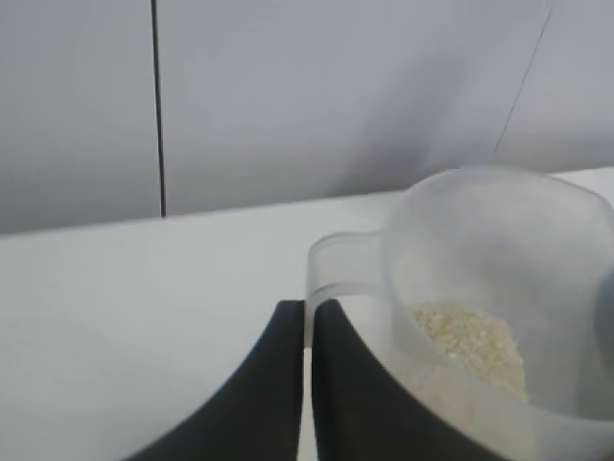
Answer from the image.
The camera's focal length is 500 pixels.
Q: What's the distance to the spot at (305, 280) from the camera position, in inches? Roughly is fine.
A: 14 in.
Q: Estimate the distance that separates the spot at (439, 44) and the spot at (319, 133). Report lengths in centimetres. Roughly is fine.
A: 14 cm.
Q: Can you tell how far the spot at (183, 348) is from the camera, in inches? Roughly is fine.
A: 12 in.
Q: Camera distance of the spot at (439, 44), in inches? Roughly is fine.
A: 19 in.
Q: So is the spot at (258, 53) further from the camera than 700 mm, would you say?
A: No.
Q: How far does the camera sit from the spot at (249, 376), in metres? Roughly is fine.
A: 0.08 m.
